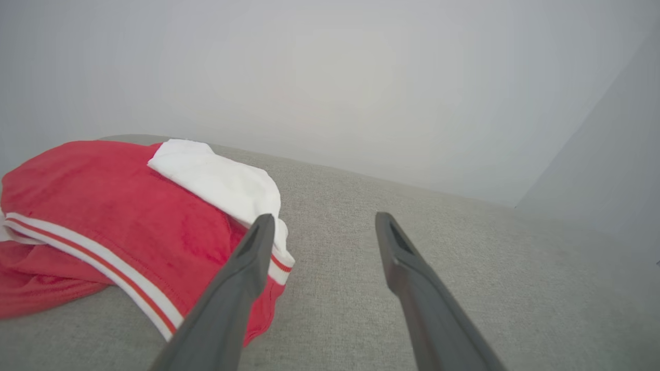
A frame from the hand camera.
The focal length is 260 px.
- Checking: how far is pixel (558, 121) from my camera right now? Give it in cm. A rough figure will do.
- The camera is 62 cm from pixel (558, 121).
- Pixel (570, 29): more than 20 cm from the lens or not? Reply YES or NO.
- YES
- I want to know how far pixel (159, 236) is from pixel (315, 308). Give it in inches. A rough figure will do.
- Straight line: 5 in.
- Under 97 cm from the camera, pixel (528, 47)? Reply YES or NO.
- YES
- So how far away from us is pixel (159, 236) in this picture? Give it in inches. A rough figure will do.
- 7 in.
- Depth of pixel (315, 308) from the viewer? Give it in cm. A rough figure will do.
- That's 21 cm.
